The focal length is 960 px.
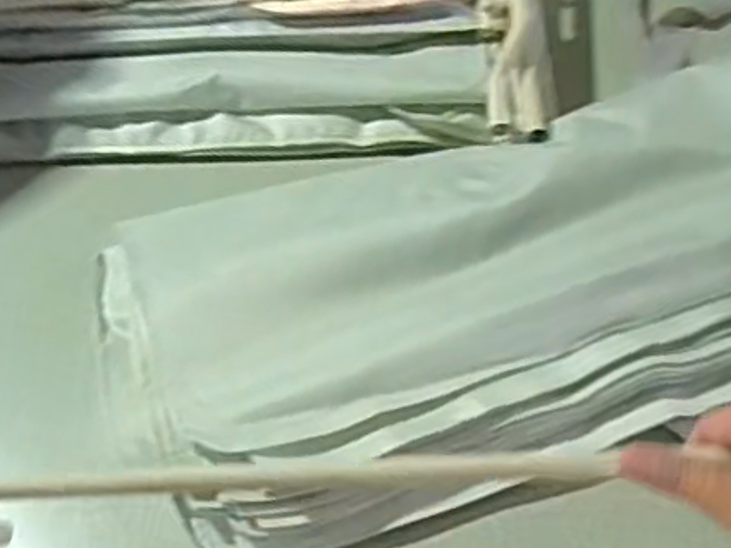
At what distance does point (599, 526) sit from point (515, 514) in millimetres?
61

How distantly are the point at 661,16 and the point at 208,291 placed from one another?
634mm

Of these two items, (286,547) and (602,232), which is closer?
(286,547)

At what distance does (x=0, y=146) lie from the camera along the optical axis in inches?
39.83

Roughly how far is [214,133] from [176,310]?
10.84 inches

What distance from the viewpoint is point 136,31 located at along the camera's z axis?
110.4 cm

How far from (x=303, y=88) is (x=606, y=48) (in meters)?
0.352

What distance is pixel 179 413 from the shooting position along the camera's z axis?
74.2 centimetres

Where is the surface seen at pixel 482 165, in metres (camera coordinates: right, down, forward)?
(0.106, -0.098, 0.889)

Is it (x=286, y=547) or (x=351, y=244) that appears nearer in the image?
(x=286, y=547)

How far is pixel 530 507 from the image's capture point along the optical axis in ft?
2.363

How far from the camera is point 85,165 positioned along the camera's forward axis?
102.7 centimetres

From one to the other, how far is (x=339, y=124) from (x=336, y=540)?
0.462 m

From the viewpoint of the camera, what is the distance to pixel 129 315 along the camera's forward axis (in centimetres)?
80.4

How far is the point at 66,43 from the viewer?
43.46 inches

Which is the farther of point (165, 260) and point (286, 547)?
point (165, 260)

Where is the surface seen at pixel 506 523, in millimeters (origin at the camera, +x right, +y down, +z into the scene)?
(104, 186, 715)

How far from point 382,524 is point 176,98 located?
0.525 meters

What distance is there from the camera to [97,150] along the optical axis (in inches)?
40.26

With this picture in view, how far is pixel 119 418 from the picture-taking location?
734 millimetres

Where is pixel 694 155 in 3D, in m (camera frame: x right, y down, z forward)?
(0.297, -0.107, 0.892)
